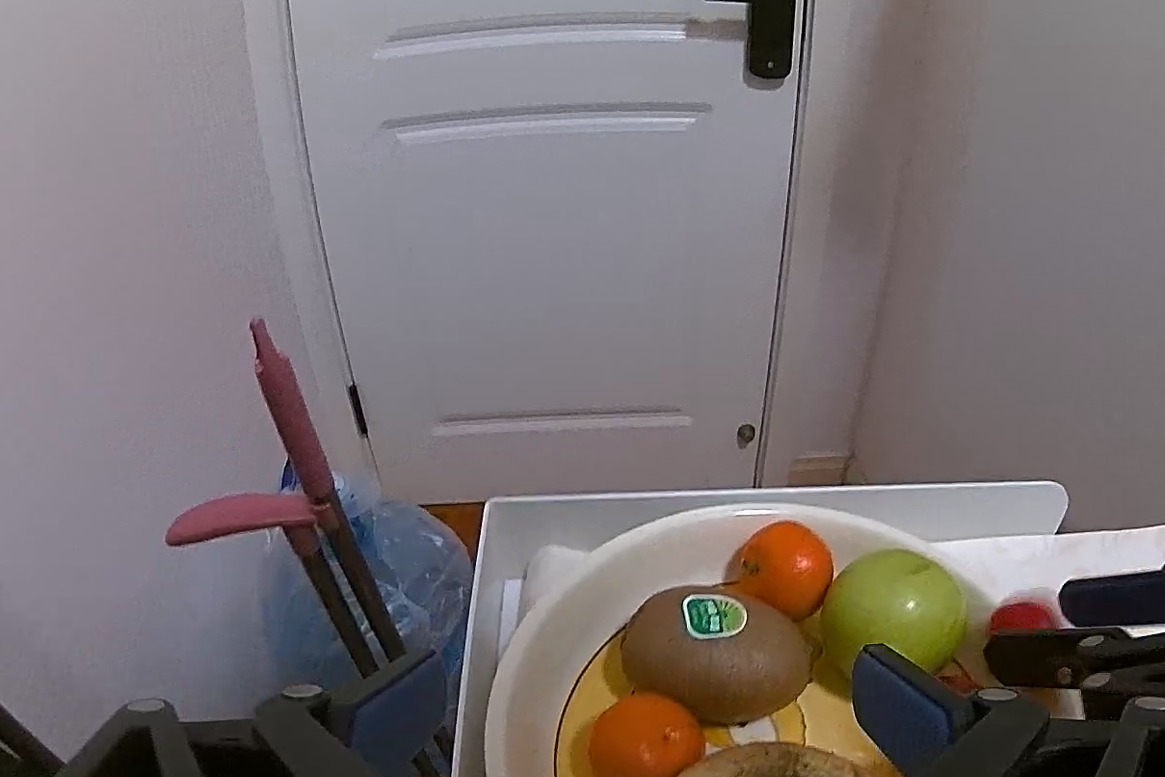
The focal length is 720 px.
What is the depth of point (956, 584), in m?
0.241
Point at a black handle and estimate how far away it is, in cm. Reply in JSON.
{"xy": [768, 1], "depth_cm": 82.9}
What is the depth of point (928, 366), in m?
1.046
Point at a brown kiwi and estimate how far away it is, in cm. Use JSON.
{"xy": [715, 650], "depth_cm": 22.5}
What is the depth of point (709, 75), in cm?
91.9
